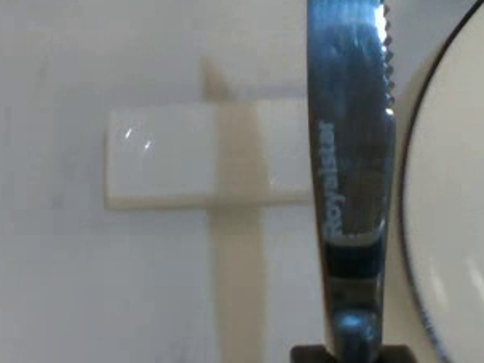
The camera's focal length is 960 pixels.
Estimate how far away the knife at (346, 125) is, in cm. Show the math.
Real span ≈ 1.2 cm
Endpoints: (310, 127), (393, 124)
Apparent span = sqrt((393 - 310)^2 + (127 - 124)^2) = 83 px
Depth = focal length * real span / apparent span = 960 * 1.2 / 83 = 13.9 cm
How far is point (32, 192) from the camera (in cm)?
33.5
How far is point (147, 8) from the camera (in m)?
0.34
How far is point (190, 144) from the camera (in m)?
0.31
